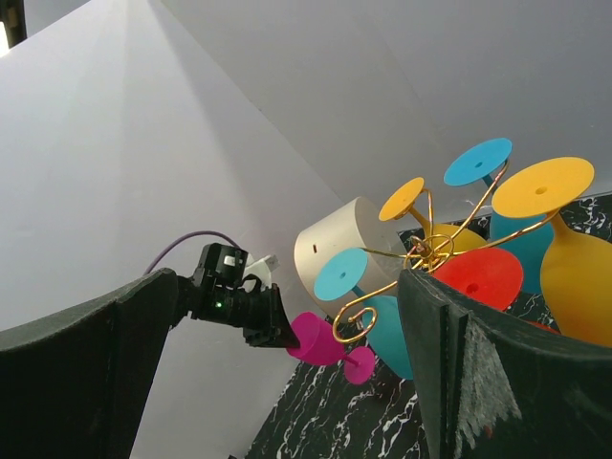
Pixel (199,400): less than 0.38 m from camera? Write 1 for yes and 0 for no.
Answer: 0
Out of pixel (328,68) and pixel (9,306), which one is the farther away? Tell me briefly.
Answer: That's pixel (328,68).
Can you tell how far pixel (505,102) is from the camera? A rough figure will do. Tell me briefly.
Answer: The camera is 0.69 m from pixel (505,102).
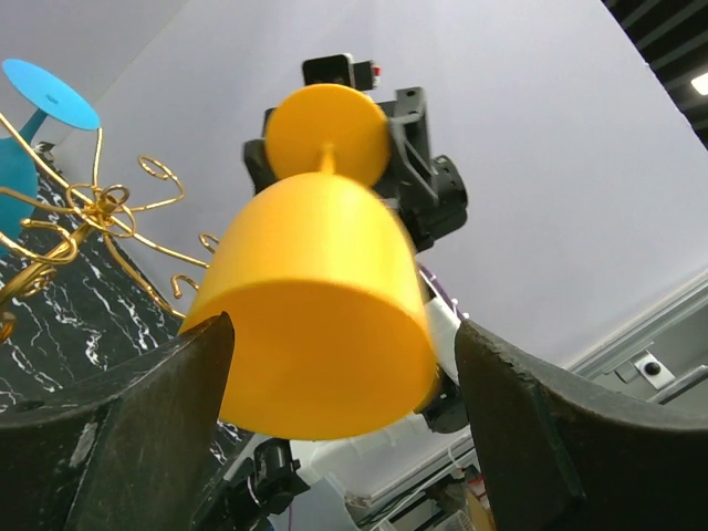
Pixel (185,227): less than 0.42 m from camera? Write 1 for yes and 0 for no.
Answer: 0
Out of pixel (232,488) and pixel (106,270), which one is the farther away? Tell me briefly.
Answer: That's pixel (106,270).
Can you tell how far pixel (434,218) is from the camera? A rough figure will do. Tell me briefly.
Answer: The camera is 0.40 m from pixel (434,218).
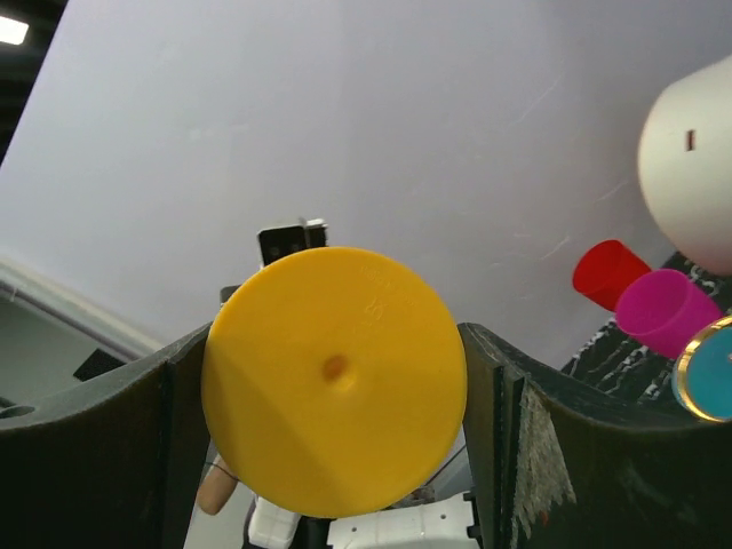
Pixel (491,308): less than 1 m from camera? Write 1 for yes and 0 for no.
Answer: 1
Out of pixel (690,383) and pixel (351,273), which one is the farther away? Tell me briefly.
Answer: That's pixel (690,383).
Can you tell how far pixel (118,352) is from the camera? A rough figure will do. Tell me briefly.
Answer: The camera is 0.76 m from pixel (118,352).
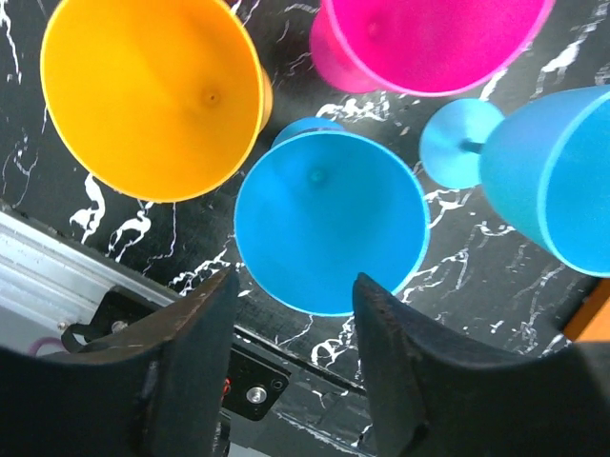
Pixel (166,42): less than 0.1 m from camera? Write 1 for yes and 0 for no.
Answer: 0
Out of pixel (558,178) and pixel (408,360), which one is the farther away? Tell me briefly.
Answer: That's pixel (558,178).
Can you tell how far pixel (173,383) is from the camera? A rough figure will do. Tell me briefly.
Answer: The camera is 0.08 m from pixel (173,383).
